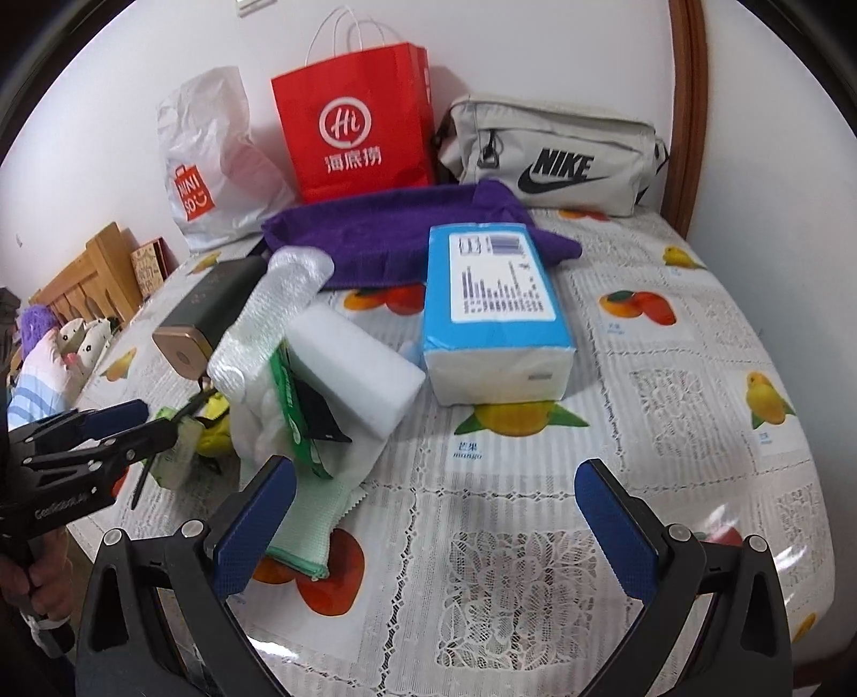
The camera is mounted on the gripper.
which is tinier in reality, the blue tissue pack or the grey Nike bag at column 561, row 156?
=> The blue tissue pack
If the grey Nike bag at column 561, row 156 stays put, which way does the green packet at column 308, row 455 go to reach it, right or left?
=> Right
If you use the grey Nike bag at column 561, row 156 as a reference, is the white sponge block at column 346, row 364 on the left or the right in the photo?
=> Left
